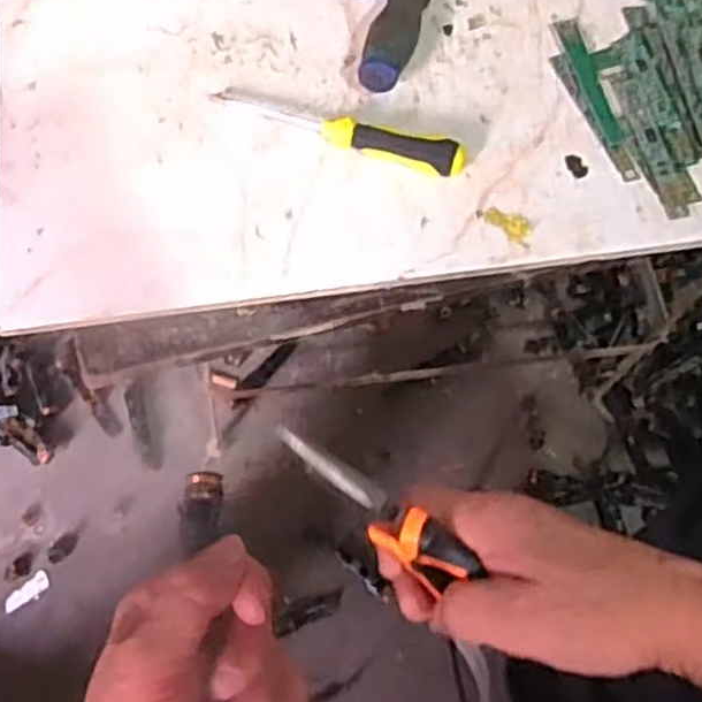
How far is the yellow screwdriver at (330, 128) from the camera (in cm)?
52.8
